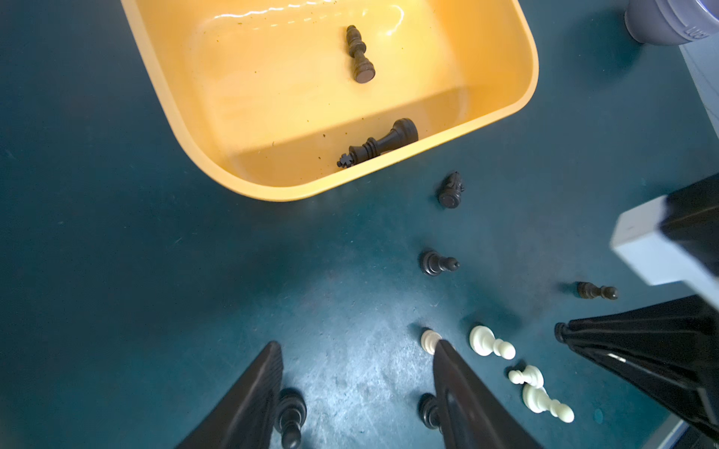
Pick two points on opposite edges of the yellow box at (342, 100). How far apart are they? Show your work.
Physical span: about 21.5 cm
Edges: (160, 100), (528, 100)
Span in pixels = 528 - 160 = 368 px
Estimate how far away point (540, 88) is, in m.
0.271
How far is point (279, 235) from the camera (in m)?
0.177
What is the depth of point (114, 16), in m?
0.169
